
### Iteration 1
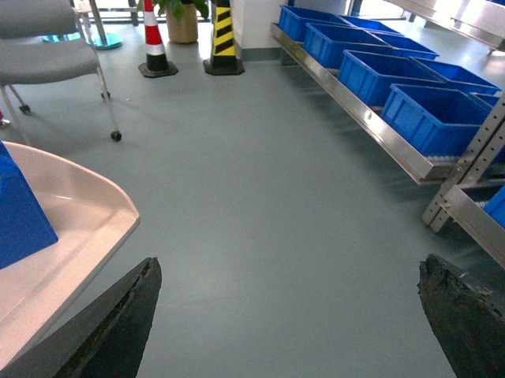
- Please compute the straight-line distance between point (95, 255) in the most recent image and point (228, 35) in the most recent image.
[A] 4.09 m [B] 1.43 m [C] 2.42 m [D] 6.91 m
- C

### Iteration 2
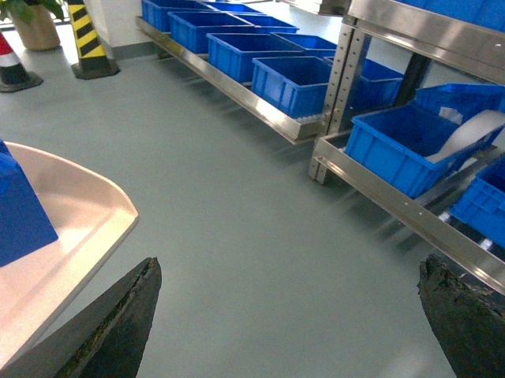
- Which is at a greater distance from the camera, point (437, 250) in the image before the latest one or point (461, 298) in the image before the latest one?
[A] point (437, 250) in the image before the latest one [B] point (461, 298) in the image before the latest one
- A
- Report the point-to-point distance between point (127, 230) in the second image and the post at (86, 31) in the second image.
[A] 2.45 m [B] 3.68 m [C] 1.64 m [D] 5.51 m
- A
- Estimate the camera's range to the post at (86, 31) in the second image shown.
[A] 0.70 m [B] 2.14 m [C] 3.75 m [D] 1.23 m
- B
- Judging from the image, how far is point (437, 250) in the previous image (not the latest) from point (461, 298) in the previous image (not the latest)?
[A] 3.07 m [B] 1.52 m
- B
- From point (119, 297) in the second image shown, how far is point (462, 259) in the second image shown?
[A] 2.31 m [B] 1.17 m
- B
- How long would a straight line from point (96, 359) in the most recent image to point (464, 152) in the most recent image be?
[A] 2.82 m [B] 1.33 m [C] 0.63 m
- B
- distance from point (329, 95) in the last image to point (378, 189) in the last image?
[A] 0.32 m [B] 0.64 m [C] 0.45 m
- C
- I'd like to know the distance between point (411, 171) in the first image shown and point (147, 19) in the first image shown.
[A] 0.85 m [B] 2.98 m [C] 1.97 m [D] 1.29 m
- C
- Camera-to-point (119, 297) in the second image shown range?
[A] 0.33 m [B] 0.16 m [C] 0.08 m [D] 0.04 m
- C
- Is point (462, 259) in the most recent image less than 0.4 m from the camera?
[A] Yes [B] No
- B
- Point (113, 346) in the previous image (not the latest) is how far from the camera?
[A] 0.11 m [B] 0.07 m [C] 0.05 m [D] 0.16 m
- B
